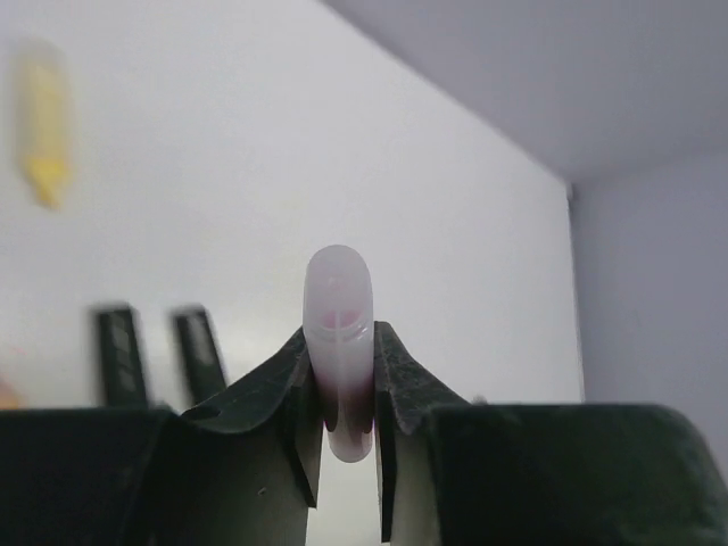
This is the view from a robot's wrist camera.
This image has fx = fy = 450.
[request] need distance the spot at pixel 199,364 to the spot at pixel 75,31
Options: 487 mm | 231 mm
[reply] 231 mm
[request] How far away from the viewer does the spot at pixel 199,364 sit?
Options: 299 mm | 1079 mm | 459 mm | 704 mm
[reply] 299 mm
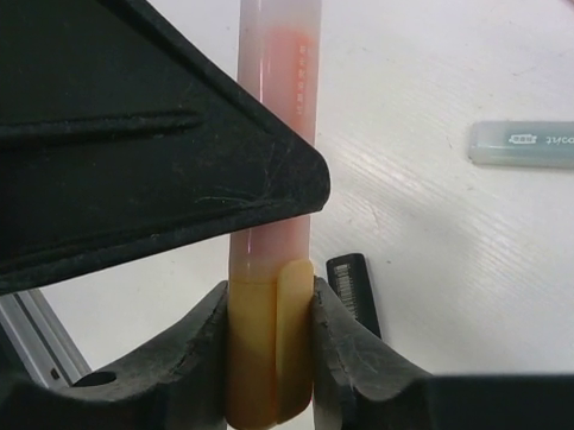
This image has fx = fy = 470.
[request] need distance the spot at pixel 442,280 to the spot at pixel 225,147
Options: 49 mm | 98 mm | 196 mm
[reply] 196 mm
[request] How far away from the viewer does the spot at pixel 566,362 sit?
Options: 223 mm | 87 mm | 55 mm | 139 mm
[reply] 223 mm
